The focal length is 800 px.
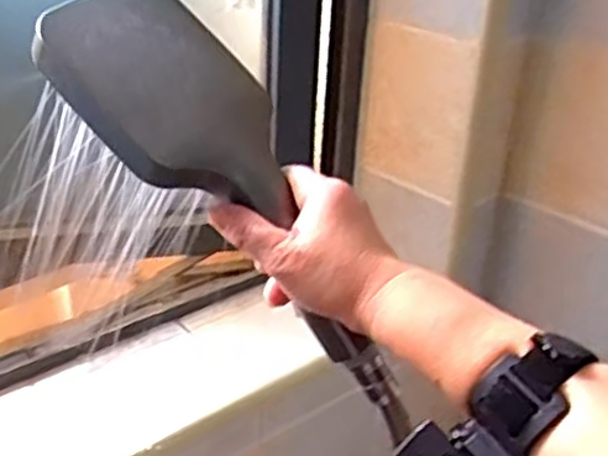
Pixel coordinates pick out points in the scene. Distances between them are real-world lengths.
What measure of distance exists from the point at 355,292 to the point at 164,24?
198 mm

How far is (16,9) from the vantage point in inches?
27.29

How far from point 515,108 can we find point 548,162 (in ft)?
0.18

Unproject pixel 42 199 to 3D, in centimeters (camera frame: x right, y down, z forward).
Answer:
(-23.2, -2.5, 68.4)

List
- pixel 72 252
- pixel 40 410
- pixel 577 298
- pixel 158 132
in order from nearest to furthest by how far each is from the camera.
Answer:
pixel 158 132, pixel 40 410, pixel 72 252, pixel 577 298

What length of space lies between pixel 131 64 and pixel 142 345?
326 mm

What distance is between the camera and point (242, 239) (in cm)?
43.7

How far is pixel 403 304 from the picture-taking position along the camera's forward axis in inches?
15.93

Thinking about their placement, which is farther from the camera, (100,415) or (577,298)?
(577,298)

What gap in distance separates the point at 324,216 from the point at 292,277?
1.46 inches

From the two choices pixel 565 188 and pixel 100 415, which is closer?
pixel 100 415

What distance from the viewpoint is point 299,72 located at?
780 mm

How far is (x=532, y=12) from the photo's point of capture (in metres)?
0.70

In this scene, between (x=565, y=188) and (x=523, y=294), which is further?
(x=523, y=294)

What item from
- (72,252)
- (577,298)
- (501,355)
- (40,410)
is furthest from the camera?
(577,298)

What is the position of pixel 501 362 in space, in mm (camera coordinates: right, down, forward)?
(90, 63, 384)

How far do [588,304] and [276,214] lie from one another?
1.412 ft

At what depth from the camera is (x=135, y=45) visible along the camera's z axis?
45.3 centimetres

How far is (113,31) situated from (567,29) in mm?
402

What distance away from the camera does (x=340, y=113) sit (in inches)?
31.58

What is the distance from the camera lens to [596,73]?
26.80 inches

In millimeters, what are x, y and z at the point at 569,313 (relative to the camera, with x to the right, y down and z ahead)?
(248, 81, 795)

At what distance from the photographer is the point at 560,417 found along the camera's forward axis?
1.187 ft
